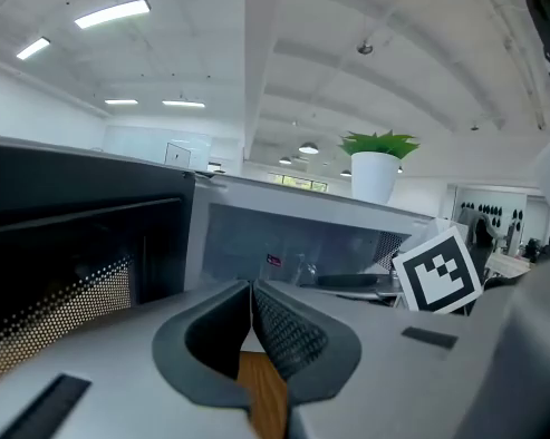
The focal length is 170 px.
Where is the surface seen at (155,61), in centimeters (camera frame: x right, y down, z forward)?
(-279.1, -379.8, 239.8)

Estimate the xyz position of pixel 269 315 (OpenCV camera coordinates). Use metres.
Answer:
(-0.002, 0.057, 0.094)

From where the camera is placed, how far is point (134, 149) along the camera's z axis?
4.049 meters

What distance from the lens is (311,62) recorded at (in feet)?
8.651

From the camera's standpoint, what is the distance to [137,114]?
12.724ft

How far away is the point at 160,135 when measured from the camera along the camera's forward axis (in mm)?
4253

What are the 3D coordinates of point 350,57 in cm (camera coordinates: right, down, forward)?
(160.8, -306.6, 232.3)

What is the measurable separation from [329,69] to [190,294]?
435.8cm

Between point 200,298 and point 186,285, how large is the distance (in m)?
0.119

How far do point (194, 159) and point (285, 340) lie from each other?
585.1 centimetres

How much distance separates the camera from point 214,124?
4884 mm

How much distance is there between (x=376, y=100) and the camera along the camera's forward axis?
3.455m

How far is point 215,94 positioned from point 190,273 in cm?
563.3

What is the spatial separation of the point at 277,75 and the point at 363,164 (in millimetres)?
4235

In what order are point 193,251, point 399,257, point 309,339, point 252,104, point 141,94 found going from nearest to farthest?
1. point 309,339
2. point 399,257
3. point 193,251
4. point 252,104
5. point 141,94

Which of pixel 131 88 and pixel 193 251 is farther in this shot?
pixel 131 88

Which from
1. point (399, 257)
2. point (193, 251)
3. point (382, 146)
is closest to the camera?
point (399, 257)

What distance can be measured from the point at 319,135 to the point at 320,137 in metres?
0.093

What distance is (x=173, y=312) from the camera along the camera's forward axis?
6.3 centimetres

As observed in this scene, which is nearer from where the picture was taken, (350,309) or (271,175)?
(350,309)

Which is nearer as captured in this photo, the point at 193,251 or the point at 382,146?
the point at 193,251

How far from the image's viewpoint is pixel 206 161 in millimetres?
5083

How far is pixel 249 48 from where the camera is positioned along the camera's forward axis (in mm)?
1034
